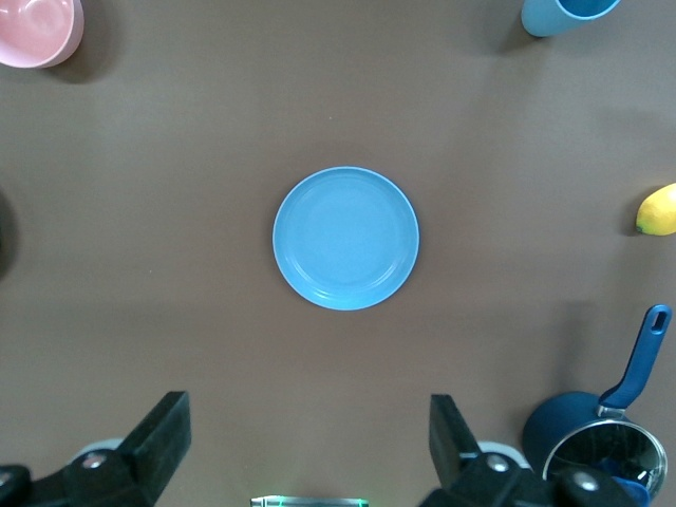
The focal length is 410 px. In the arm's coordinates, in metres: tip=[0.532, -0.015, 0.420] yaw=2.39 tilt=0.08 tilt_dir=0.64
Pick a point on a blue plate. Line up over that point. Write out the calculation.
Blue plate: pixel (346, 239)
Going straight down, the gripper lands at: (334, 239)
Offset right in the picture: about 0.019 m
Offset up in the picture: about 0.000 m
Picture right, in the arm's axes = (cos(yaw), sin(yaw)) = (cos(2.39), sin(2.39)) = (-0.731, 0.683)
Picture up, in the arm's axes = (-sin(yaw), cos(yaw)) = (-0.683, -0.731)
Move = offset right * picture right + offset up * picture up = 0.019 * (-0.731, 0.683) + 0.000 * (-0.683, -0.731) = (-0.014, 0.013) m
New position = tip + move = (0.532, -0.015) + (-0.014, 0.013) = (0.518, -0.002) m
Length of the move = sqrt((-0.014)^2 + 0.013^2) = 0.019 m
Already lined up (within 0.02 m)? 0.019 < 0.02, so yes
